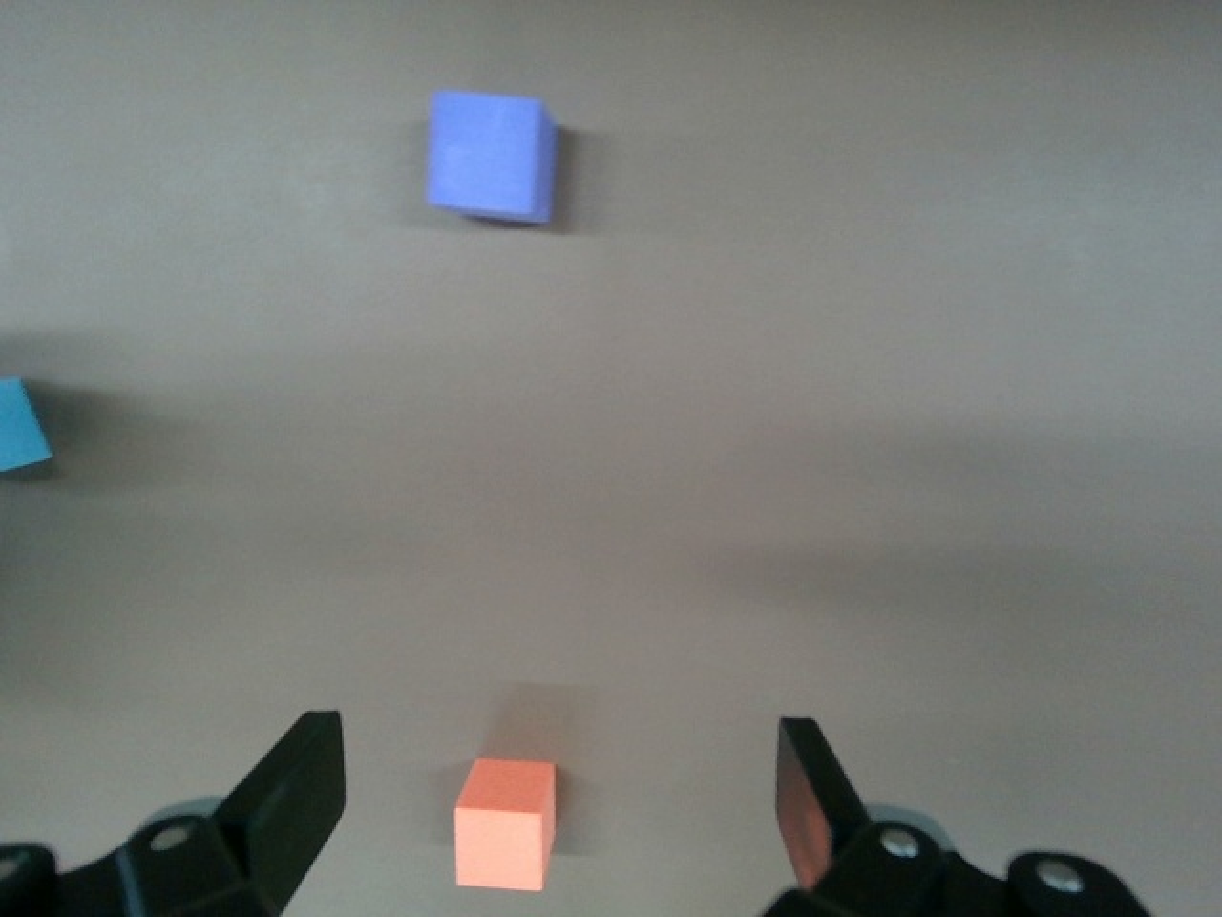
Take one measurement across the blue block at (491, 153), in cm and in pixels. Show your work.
Physical size ≈ 6.3 cm
Edges: (486, 217), (496, 97)
Apparent size = sqrt((496 - 486)^2 + (217 - 97)^2) = 120 px
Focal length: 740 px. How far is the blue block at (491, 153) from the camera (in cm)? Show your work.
Depth = focal length * physical size / apparent size = 740 * 6.3 / 120 = 38.9 cm
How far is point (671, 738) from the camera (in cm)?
54.6
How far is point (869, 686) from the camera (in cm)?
52.6
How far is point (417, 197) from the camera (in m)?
0.469
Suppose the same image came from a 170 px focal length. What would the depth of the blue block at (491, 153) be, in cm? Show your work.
Depth = focal length * physical size / apparent size = 170 * 6.3 / 120 = 8.9 cm
